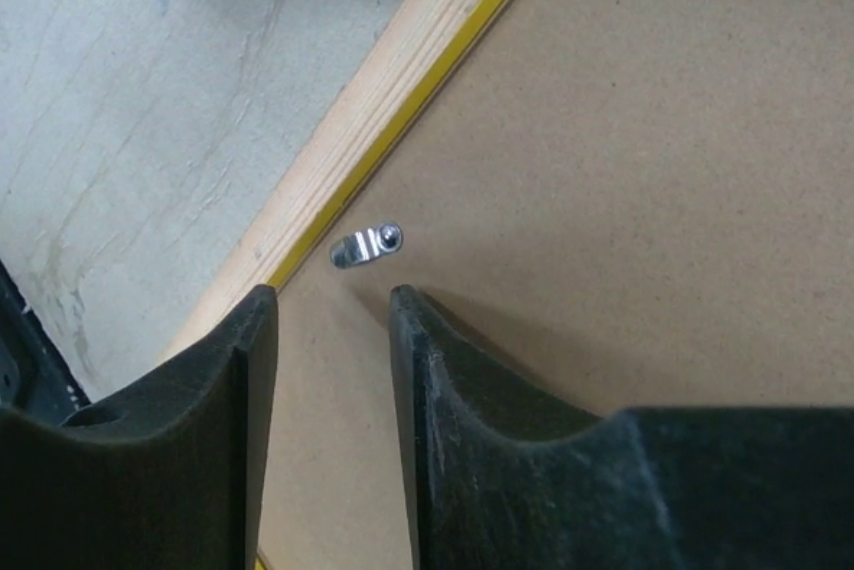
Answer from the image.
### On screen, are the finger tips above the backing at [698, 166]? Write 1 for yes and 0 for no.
0.

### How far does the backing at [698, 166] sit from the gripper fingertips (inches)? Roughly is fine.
I estimate 3 in.

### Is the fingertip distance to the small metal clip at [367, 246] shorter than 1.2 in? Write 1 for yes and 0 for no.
1

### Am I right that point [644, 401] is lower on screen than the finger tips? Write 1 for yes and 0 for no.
1.

